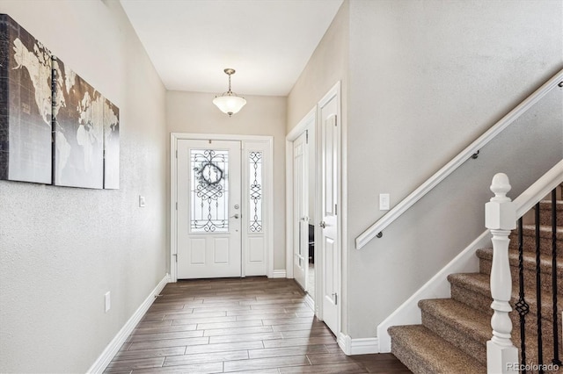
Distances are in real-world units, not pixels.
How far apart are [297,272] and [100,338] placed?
9.01 ft

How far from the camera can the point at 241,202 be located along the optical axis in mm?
4988

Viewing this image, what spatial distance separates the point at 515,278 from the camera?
2199mm

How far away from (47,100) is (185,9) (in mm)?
1664

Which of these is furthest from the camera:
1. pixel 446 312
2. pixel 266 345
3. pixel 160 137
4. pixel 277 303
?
pixel 160 137

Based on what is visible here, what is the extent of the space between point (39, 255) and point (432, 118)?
8.73ft

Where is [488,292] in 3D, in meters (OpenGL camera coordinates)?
(1.32, -0.68, -2.14)

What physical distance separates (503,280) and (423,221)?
1.07m

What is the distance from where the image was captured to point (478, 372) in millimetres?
1831

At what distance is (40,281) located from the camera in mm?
1554

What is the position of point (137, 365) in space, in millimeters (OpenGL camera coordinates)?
(-1012, -1260, -2359)

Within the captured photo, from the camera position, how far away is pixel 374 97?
100 inches

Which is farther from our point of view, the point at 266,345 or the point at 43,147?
the point at 266,345

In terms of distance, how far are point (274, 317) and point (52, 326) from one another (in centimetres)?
205

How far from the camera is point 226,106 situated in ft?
13.5

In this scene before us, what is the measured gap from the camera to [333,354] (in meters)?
2.52

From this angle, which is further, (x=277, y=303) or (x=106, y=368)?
(x=277, y=303)

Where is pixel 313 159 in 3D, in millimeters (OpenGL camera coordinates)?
(361, 311, -3766)

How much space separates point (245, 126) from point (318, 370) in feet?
11.6

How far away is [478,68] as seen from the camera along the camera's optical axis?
2654 mm

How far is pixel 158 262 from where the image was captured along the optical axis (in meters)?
4.25

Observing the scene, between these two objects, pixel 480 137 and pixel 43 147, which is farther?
pixel 480 137

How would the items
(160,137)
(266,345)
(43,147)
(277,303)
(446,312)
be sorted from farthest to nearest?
1. (160,137)
2. (277,303)
3. (266,345)
4. (446,312)
5. (43,147)
